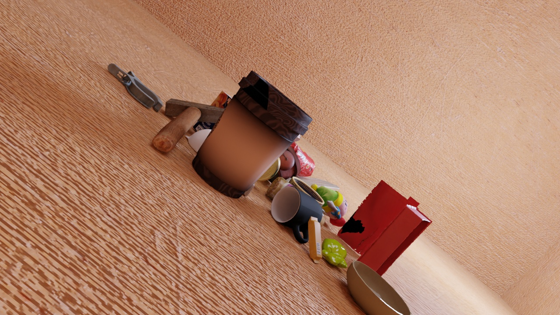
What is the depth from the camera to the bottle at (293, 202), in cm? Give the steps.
Edges: (271, 201), (323, 201)
Actual span across the view: about 13.2 cm
Span in the image = 323 - 271 = 52 px
Focal length: about 400 px
Depth = focal length * actual span / span in the image = 400 * 13.2 / 52 = 101.5 cm
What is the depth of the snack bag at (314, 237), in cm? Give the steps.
Edges: (313, 217), (315, 263)
Actual span across the view: about 9.9 cm
Span in the image = sqrt((315 - 313)^2 + (263 - 217)^2) = 46 px
Depth = focal length * actual span / span in the image = 400 * 9.9 / 46 = 86.1 cm
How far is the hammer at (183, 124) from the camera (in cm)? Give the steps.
Edges: (157, 150), (223, 108)
Actual span across the view: about 17.5 cm
Span in the image = sqrt((223 - 157)^2 + (150 - 108)^2) = 78 px
Depth = focal length * actual span / span in the image = 400 * 17.5 / 78 = 89.7 cm
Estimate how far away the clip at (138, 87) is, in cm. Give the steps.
Edges: (110, 63), (159, 110)
Actual span across the view: about 16.3 cm
Span in the image = sqrt((159 - 110)^2 + (110 - 63)^2) = 68 px
Depth = focal length * actual span / span in the image = 400 * 16.3 / 68 = 95.9 cm
